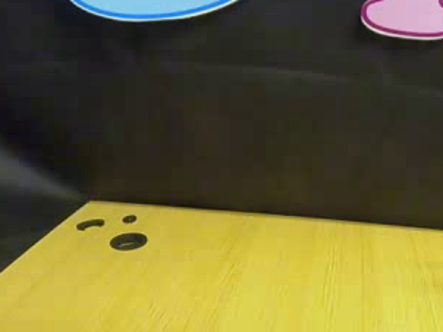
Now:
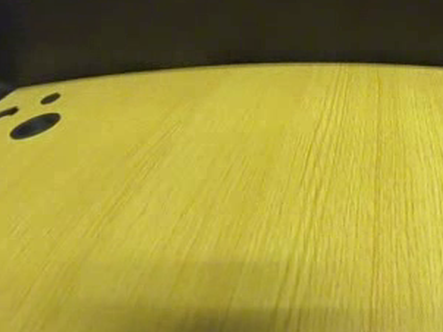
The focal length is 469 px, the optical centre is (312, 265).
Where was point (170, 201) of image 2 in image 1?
[250, 306]
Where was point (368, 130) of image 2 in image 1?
[355, 270]
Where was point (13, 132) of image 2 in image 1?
[111, 242]
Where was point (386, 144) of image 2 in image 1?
[366, 280]
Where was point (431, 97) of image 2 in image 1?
[393, 248]
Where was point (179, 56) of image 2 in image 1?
[231, 203]
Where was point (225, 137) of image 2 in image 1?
[271, 269]
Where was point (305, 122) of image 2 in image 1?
[318, 263]
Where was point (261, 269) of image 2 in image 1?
out of view
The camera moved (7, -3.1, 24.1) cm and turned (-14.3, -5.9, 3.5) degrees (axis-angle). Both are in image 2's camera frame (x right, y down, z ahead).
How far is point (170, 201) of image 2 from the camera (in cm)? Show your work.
Same point in image 1: (250, 306)
Lens distortion: too large to triangulate
Depth ≈ 27.8 cm
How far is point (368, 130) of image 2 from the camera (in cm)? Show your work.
Same point in image 1: (355, 270)
Lens distortion: too large to triangulate
Depth ≈ 33.6 cm
